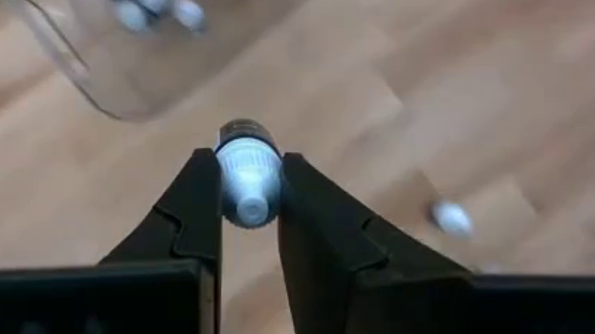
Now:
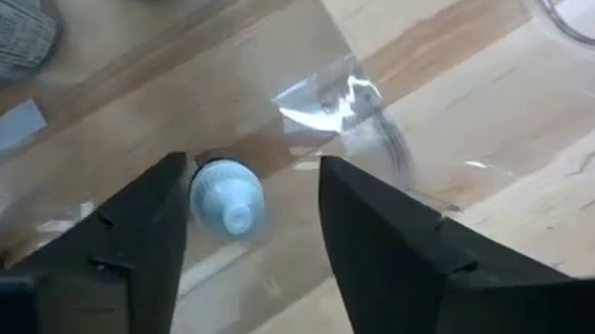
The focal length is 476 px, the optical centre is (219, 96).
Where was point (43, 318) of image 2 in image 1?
on the gripper
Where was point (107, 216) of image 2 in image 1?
on the gripper
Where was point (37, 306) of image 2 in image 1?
on the gripper
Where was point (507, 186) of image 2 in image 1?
out of view
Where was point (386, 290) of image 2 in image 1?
on the gripper
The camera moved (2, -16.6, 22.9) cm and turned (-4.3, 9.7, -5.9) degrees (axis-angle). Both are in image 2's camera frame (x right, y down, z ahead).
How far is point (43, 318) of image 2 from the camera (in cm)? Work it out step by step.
Same point in image 1: it moves with the camera, so can't triangulate
Estimated depth ≈ 3.6 cm
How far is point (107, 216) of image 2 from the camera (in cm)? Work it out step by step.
Same point in image 1: it moves with the camera, so can't triangulate
Estimated depth ≈ 7.3 cm
